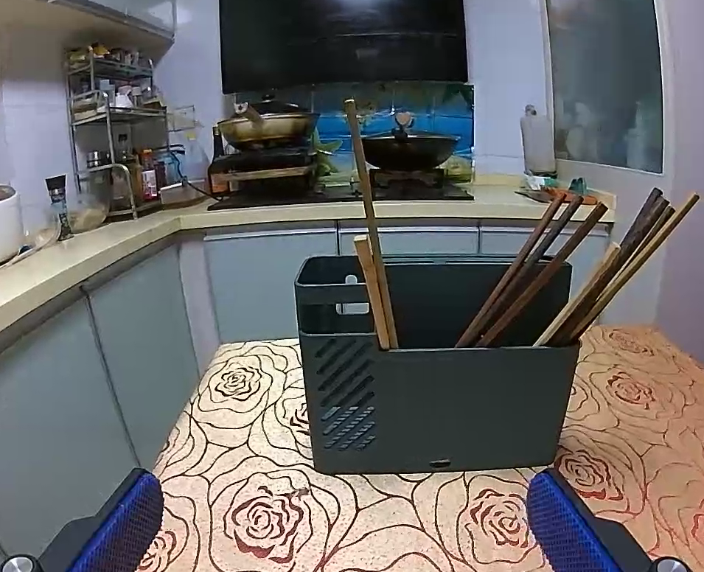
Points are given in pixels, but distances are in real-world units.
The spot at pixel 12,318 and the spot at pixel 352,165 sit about 132.7 centimeters from each other.
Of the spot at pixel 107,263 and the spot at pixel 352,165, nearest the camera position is the spot at pixel 107,263.
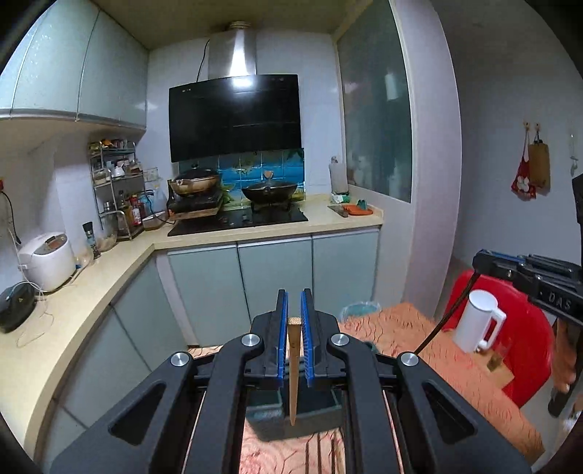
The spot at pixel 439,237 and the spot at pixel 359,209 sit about 48.1 centimeters from each other.
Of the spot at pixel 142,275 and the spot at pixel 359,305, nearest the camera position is the spot at pixel 142,275.
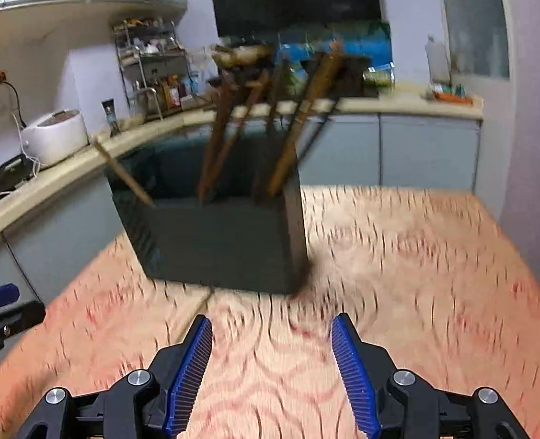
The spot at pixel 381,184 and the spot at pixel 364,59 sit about 53.2 centimeters from each other.
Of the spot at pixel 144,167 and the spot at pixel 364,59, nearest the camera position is the spot at pixel 144,167.
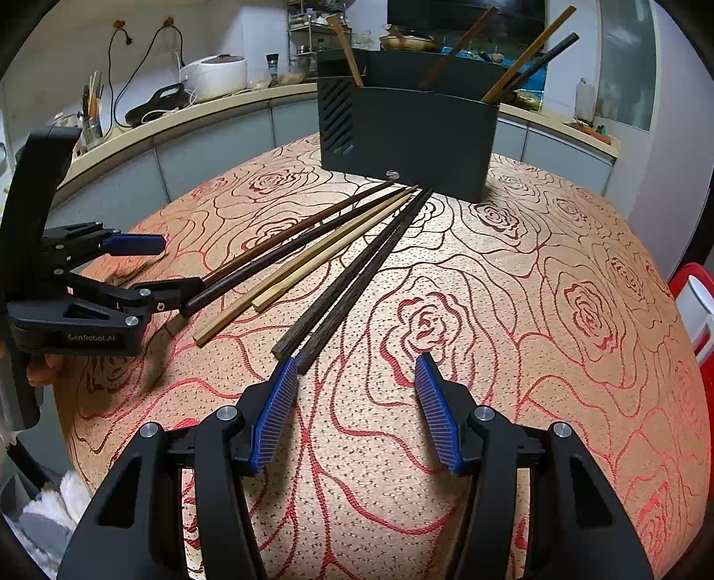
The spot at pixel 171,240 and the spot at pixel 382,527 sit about 27.9 centimeters from each other.
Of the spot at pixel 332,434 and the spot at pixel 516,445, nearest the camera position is the spot at pixel 516,445.
